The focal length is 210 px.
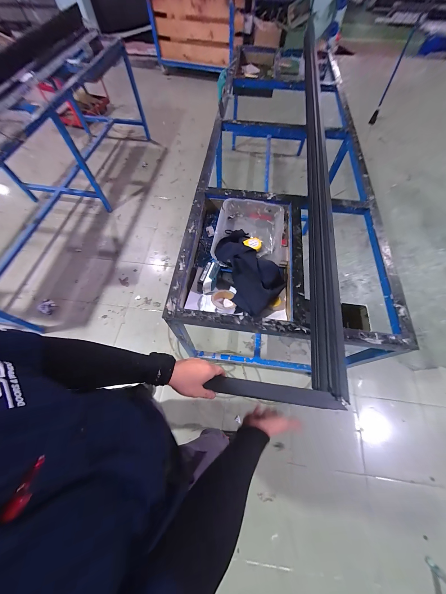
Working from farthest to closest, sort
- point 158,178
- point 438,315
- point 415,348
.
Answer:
point 158,178 → point 438,315 → point 415,348

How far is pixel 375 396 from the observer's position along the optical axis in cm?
131.9

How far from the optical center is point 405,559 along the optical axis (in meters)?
1.00

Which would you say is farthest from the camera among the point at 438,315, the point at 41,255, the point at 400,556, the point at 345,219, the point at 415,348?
the point at 345,219

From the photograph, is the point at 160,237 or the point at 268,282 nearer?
the point at 268,282

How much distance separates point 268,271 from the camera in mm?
777

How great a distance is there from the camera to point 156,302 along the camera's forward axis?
63.98 inches

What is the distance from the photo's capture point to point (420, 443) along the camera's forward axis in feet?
4.14

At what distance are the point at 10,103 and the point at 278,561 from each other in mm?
3119

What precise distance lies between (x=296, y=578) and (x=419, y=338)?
159.2 cm

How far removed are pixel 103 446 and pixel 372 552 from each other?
5.196 ft

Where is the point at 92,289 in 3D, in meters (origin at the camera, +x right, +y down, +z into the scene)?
(-1.057, -0.061, 1.703)

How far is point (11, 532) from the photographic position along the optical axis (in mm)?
141

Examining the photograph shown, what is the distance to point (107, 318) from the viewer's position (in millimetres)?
1571

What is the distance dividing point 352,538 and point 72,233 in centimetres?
284.4

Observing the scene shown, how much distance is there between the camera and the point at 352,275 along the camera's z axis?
1.75 meters

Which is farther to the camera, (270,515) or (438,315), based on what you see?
(438,315)

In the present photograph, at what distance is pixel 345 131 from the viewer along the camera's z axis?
1256 millimetres

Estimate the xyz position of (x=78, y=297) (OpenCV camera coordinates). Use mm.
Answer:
(-1144, 6, 1668)

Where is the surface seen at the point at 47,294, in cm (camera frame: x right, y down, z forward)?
(-140.3, -2.2, 168.3)

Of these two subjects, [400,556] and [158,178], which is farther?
[158,178]

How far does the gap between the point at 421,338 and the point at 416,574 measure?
1.25 meters

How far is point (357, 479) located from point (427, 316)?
49.08 inches
